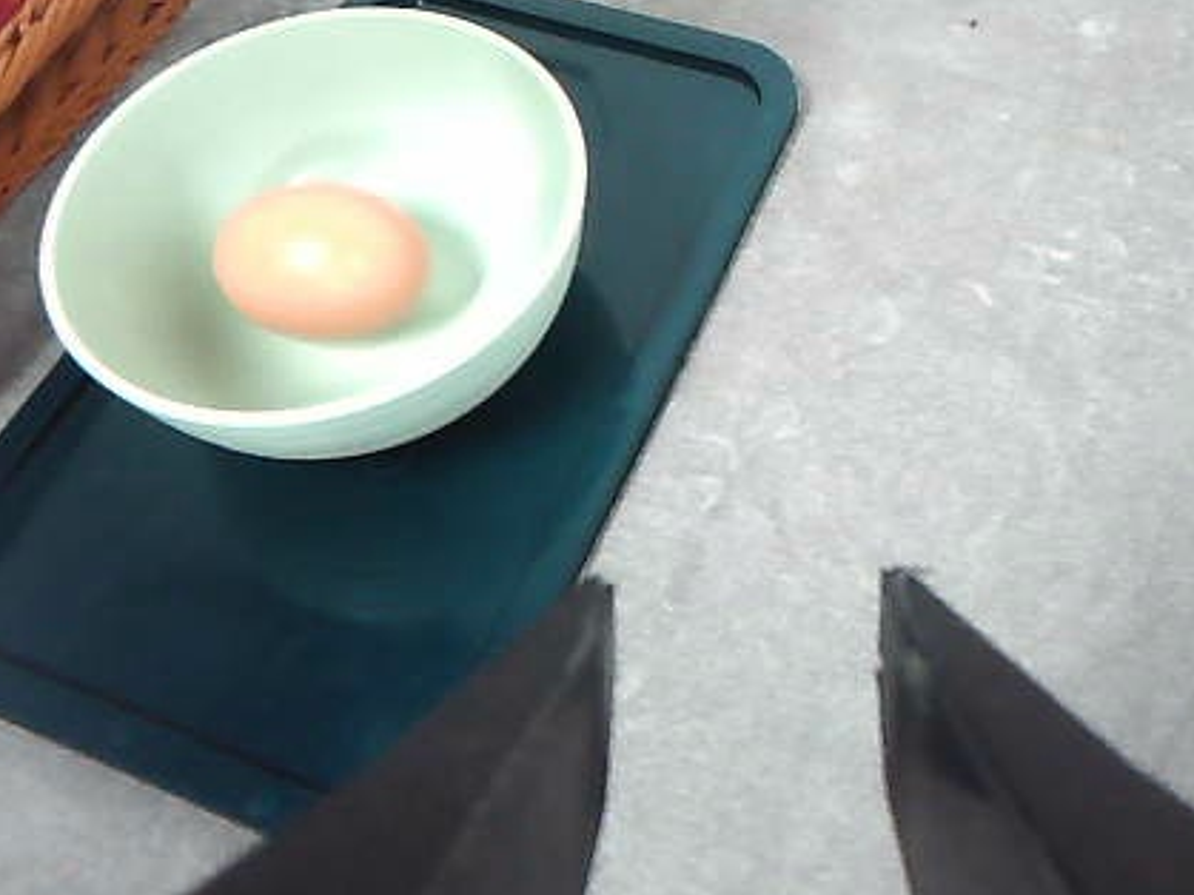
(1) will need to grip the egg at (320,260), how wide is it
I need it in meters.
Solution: approx. 0.054 m
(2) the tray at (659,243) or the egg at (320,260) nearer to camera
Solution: the egg
